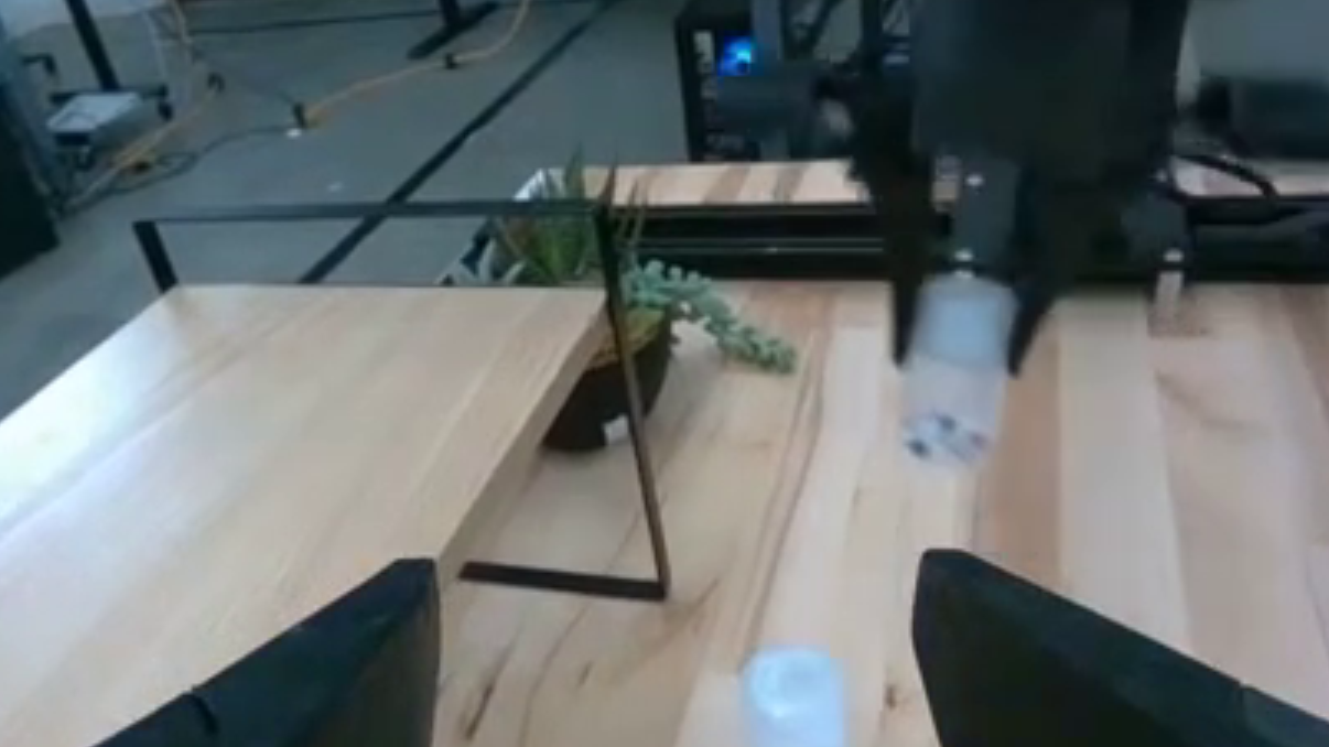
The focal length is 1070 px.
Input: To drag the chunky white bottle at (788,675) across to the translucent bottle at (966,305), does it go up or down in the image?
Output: Up.
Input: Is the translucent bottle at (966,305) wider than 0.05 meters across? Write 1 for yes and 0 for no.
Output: 0
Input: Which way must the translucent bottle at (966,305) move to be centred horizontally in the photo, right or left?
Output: Left.
